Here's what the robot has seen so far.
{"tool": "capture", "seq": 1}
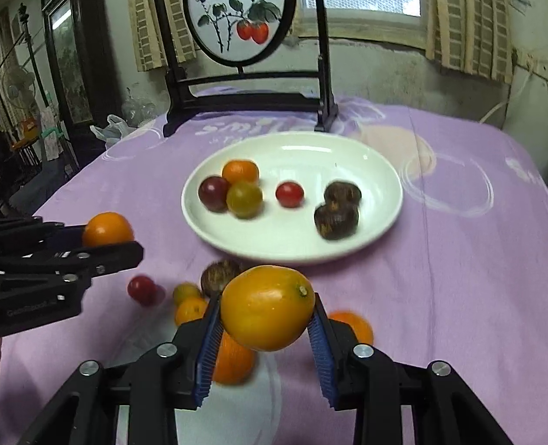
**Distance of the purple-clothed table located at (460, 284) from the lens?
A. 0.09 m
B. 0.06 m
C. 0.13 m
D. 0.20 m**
D.

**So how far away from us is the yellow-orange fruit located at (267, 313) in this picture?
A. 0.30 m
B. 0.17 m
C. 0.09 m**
C.

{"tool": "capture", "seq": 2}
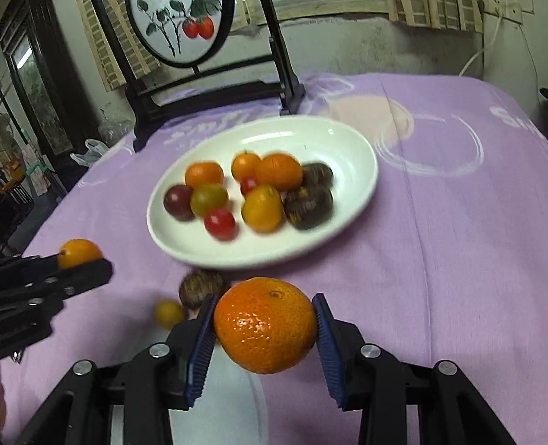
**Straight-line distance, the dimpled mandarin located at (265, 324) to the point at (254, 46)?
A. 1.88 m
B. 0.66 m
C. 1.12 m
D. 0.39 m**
C.

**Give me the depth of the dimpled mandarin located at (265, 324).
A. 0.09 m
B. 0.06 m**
A.

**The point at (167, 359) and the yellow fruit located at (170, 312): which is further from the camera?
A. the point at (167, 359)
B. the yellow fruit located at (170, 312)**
B.

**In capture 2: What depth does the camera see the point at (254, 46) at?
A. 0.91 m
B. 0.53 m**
A.

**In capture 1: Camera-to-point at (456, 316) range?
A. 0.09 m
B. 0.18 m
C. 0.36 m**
B.

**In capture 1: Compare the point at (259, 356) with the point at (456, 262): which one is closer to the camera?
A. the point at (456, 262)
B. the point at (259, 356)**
B.

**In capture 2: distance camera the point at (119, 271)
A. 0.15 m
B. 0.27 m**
B.

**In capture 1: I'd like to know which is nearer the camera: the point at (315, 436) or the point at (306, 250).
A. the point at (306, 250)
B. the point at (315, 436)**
B.

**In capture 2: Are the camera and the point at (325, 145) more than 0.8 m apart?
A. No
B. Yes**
A.

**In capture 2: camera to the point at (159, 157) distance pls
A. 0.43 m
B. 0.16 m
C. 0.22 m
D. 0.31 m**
A.

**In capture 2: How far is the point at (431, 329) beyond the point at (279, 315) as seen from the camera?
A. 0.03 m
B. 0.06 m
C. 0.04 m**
B.

